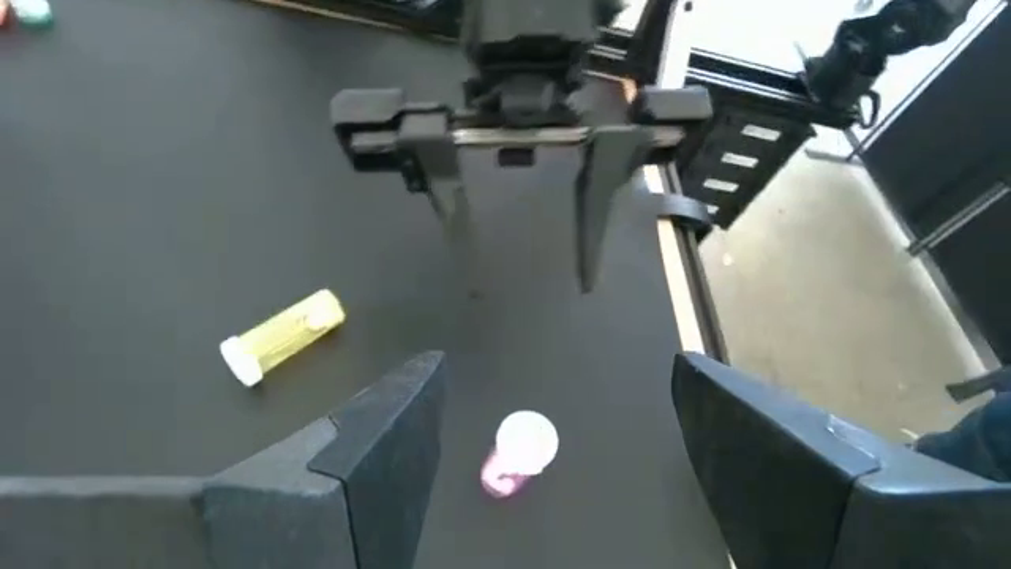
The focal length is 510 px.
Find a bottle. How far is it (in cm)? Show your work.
Position in the image: (518, 448)
Endpoints: (494, 445), (545, 466)
Size in pixels = sqrt((545 - 494)^2 + (466 - 445)^2) = 55 px
Physical size ≈ 2.4 cm
Depth = focal length * physical size / size in pixels = 510 * 2.4 / 55 = 22.3 cm
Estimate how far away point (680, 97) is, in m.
0.248
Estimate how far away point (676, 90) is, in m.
0.248
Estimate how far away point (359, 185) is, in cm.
37.6
